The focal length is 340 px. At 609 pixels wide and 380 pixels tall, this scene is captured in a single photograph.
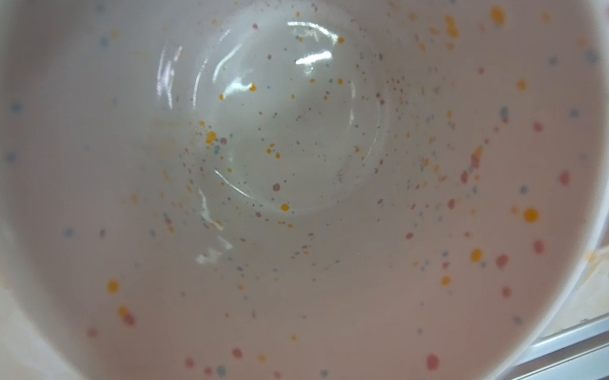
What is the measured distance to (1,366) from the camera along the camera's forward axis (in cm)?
16.3

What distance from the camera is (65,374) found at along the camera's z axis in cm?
16.7

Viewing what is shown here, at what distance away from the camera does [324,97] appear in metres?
0.122

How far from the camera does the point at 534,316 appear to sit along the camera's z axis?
57 mm

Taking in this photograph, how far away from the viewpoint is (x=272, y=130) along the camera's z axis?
0.406 feet

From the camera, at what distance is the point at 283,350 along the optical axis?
0.074 m

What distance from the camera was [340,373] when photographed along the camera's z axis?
68mm

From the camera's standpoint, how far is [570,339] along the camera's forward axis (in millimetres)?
187

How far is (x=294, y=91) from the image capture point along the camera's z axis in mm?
120
